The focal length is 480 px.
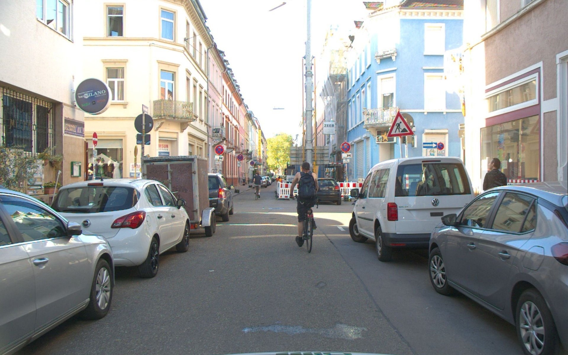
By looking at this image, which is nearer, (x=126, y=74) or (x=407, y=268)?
(x=407, y=268)

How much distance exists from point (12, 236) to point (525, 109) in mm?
11234

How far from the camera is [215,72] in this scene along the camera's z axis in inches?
1737

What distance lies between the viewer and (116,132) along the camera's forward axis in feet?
92.8

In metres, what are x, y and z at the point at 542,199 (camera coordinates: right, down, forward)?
(2.27, 0.21, 4.28)

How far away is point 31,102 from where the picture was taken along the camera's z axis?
12.1m

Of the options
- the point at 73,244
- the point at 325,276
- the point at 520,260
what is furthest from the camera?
the point at 325,276

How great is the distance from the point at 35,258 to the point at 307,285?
387 cm

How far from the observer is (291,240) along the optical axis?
37.0 ft

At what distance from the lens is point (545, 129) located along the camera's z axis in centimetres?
1063

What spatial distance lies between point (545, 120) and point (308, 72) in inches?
1086

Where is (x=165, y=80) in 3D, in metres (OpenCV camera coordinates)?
(-8.94, -6.53, 34.79)

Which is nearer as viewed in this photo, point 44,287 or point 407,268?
point 44,287

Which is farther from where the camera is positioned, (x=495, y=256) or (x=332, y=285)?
(x=332, y=285)

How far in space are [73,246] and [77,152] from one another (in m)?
10.5

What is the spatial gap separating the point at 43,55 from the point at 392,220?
959 cm

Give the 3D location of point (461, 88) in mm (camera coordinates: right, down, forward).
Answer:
(5441, -2588, 15034)

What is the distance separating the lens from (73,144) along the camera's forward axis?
13.8 metres

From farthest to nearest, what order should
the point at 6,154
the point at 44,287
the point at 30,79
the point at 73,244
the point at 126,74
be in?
the point at 126,74 > the point at 30,79 > the point at 6,154 > the point at 73,244 > the point at 44,287

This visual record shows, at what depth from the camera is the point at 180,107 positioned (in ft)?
97.4

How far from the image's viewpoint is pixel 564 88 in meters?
9.96

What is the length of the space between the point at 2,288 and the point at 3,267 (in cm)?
19

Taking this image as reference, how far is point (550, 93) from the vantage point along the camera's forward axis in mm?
10449
